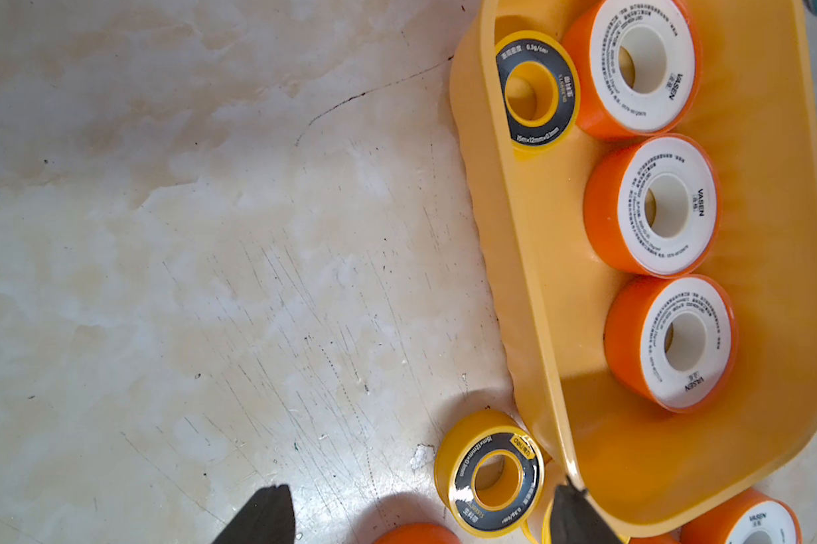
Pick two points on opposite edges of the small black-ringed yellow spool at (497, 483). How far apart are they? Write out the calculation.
True span ≈ 5.6 cm
Edges: (447, 433), (527, 513)
Span in the image = sqrt((527 - 447)^2 + (513 - 433)^2) = 113 px
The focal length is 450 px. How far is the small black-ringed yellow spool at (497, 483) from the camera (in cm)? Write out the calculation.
Depth = focal length * true span / span in the image = 450 * 5.6 / 113 = 22.3 cm
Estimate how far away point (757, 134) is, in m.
0.23
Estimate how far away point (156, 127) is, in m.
0.18
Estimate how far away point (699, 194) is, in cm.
24.0
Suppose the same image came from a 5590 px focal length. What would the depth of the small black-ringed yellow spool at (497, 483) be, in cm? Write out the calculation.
Depth = focal length * true span / span in the image = 5590 * 5.6 / 113 = 277.0 cm
